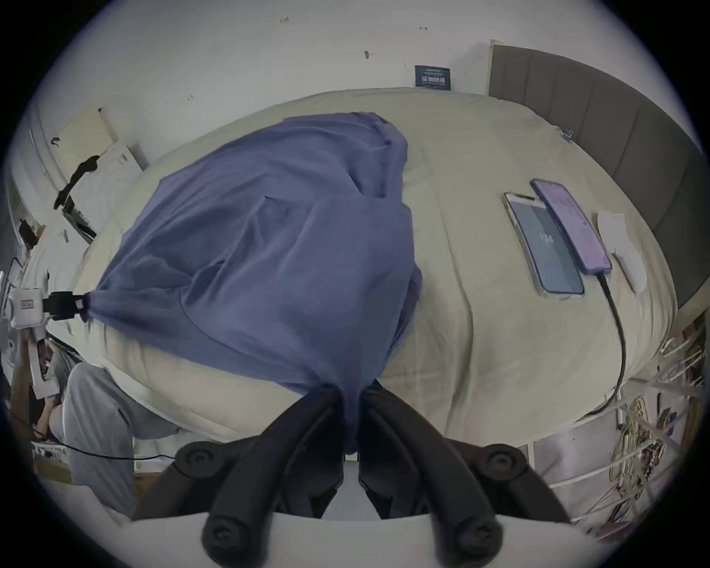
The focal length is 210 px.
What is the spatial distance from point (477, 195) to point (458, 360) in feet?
0.63

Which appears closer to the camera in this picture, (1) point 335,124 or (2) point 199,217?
(2) point 199,217

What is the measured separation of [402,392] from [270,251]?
0.559ft

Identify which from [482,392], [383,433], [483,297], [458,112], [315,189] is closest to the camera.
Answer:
[383,433]

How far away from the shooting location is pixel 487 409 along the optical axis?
11.4 centimetres

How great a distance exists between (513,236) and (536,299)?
2.85 inches

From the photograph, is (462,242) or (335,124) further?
(335,124)

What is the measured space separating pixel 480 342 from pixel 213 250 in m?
0.30

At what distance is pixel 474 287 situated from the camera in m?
0.16

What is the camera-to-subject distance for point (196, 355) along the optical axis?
0.580ft

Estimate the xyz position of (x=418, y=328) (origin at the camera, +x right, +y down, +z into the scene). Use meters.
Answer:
(0.047, 0.033, 0.150)

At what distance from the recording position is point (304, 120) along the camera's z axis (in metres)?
0.32

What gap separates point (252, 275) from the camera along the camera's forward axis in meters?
0.19

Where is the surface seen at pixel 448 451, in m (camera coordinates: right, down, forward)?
(0.028, 0.050, 0.046)

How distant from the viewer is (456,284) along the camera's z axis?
0.16 metres

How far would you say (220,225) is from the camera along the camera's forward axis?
0.24 metres

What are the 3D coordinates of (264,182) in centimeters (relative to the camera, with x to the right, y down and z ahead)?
(-12.5, -14.2, 25.3)

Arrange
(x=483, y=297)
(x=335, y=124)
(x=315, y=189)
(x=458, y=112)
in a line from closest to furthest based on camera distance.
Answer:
(x=483, y=297)
(x=315, y=189)
(x=335, y=124)
(x=458, y=112)

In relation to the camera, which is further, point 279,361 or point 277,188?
point 277,188

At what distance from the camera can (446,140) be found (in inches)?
10.91

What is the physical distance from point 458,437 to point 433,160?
31.5 cm

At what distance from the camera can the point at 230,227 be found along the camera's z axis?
0.761ft

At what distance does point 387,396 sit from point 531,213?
0.866 feet
